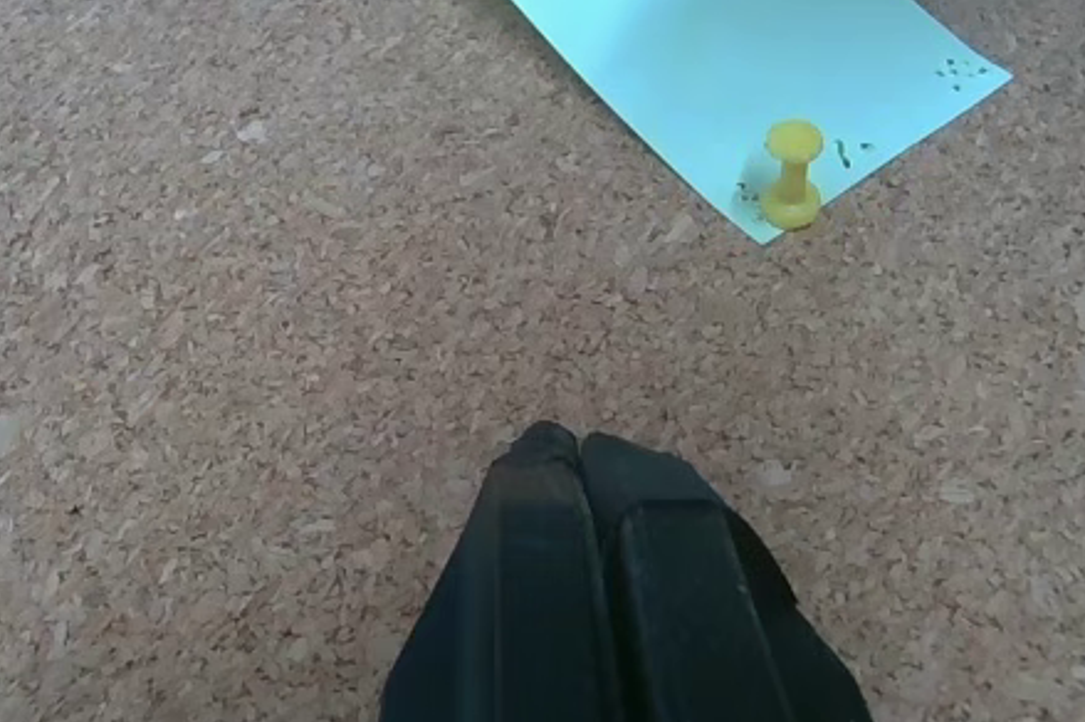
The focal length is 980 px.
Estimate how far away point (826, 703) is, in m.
0.064
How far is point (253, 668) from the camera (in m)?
0.098
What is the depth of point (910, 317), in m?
0.117
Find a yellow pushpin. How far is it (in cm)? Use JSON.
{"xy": [794, 201], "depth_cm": 12.5}
